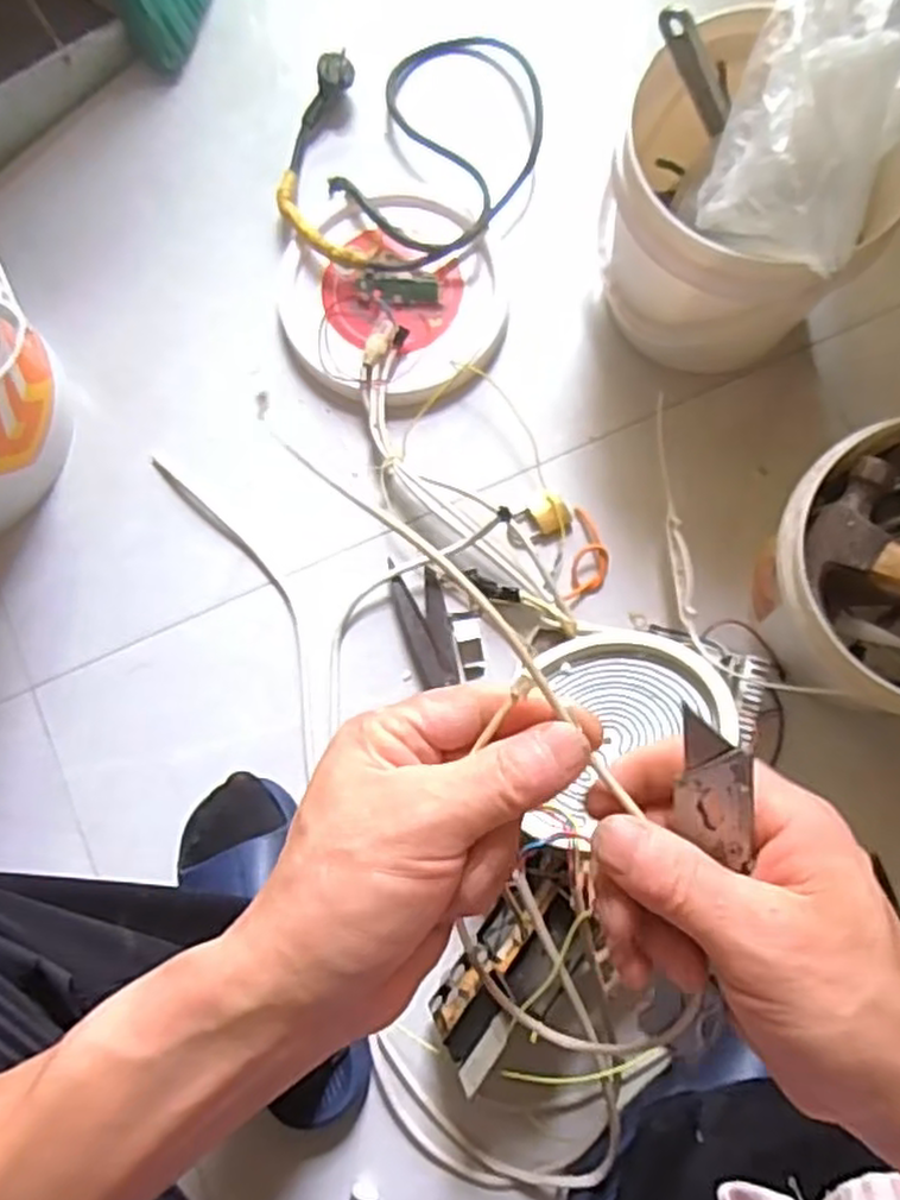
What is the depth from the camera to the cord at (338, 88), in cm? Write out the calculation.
Opposite edges: (293, 149), (541, 149)
Real size across the line of sight ≈ 25.3 cm
Size in pixels = 541 − 293 = 248 px
Focal length ≈ 840 px
Distance from the camera = focal length × real size / size in pixels = 840 × 25.3 / 248 = 85.7 cm
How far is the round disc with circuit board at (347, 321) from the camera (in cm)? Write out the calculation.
Opposite edges: (277, 313), (509, 313)
Real size across the line of sight ≈ 22.8 cm
Size in pixels = 509 − 277 = 232 px
Distance from the camera = focal length × real size / size in pixels = 840 × 22.8 / 232 = 82.6 cm
